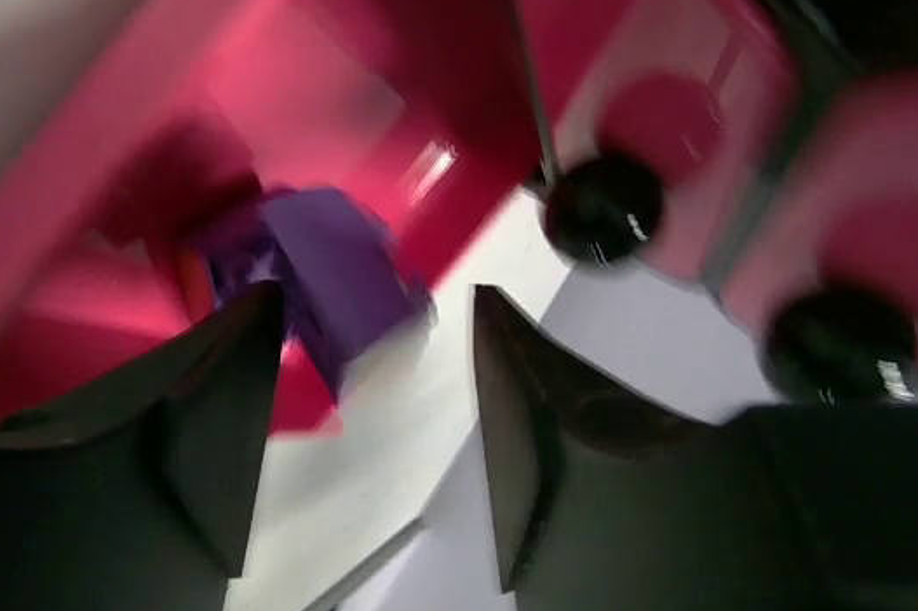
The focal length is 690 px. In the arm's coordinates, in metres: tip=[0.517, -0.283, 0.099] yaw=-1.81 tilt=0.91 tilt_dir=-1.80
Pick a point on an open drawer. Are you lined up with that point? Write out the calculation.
Open drawer: at (291, 25)
Spot straight below the gripper: (375, 297)
Offset right in the picture ≈ 0.040 m (measured parallel to the ground, though from here the point appears left of the landing spot)
Offset up in the picture ≈ 0.022 m
Picture right, in the arm's axes = (cos(yaw), sin(yaw)) = (cos(-1.81), sin(-1.81)) = (-0.237, -0.972)
Picture up, in the arm's axes = (-sin(yaw), cos(yaw)) = (0.972, -0.237)
Move = offset right × picture right + offset up × picture up = 0.040 × (-0.237, -0.972) + 0.022 × (0.972, -0.237) = (0.012, -0.044) m
New position = tip + move = (0.517, -0.283) + (0.012, -0.044) = (0.529, -0.327) m
Length of the move = √(0.012² + (-0.044)²) = 0.046 m
Lined up (within 0.02 m)? 0.046 ≥ 0.02, so no
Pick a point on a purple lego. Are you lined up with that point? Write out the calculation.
Purple lego: at (323, 270)
Spot straight below the gripper: (375, 297)
Offset right in the picture ≈ -0.004 m
Offset up in the picture ≈ 0.004 m
Picture right, in the arm's axes = (cos(yaw), sin(yaw)) = (cos(-1.81), sin(-1.81)) = (-0.237, -0.972)
Picture up, in the arm's axes = (-sin(yaw), cos(yaw)) = (0.972, -0.237)
Move = offset right × picture right + offset up × picture up = -0.004 × (-0.237, -0.972) + 0.004 × (0.972, -0.237) = (0.005, 0.003) m
New position = tip + move = (0.517, -0.283) + (0.005, 0.003) = (0.522, -0.280) m
Length of the move = √(0.005² + 0.003²) = 0.006 m
Lined up (within 0.02 m)? 0.006 < 0.02, so yes
